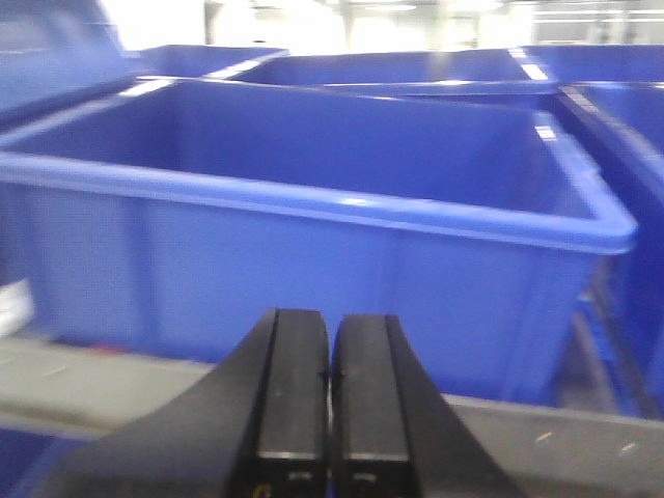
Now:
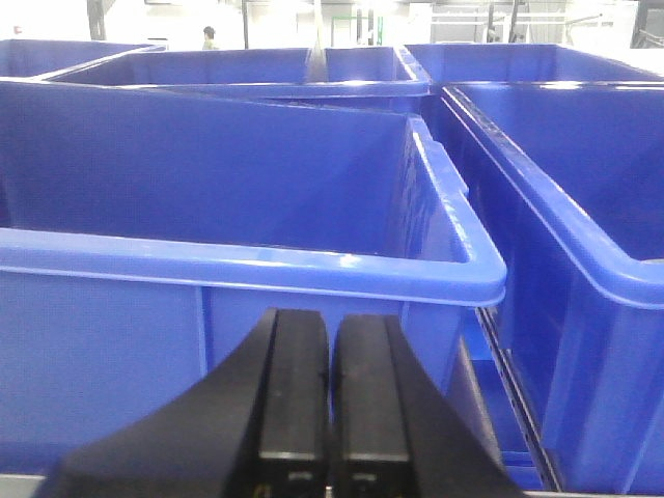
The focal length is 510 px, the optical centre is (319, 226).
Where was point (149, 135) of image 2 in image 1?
[304, 125]
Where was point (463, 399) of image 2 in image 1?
[579, 348]
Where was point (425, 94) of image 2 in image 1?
[545, 93]
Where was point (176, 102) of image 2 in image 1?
[329, 98]
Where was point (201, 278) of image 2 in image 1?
[392, 221]
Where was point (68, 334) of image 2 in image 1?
[288, 260]
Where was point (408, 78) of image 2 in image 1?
[527, 78]
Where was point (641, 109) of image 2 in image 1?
out of view
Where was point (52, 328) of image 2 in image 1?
[278, 254]
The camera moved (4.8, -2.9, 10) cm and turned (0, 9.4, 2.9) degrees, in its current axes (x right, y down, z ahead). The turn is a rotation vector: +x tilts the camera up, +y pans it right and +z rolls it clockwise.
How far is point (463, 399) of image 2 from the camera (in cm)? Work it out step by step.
In image 1: (579, 348)
Lens distortion: small
Corrected for the turn = (579, 348) rotated by (0, -9.4, -2.9) degrees = (486, 330)
Parallax in y = 330 - 399 = -69 px
Pixels from centre = 330 - 226 = 104 px
Depth = (focal length * move down - pixels from centre * move ahead) / parallax = (510 * (-2.9) - 104 * 10) / (-69) = (-1479 - 1040) / (-69) = -2519 / (-69) = 36.5 cm
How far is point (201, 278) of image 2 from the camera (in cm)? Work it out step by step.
In image 1: (392, 221)
Lens distortion: small
Corrected for the turn = (392, 221) rotated by (0, -9.4, -2.9) degrees = (308, 220)
Parallax in x = 308 - 201 = 107 px
Pixels from centre = 308 - 319 = -11 px
Depth = (focal length * move right - pixels from centre * move ahead) / parallax = (510 * 4.8 - (-11) * 10) / 107 = (2448 - (-110)) / 107 = 2558 / 107 = 23.9 cm
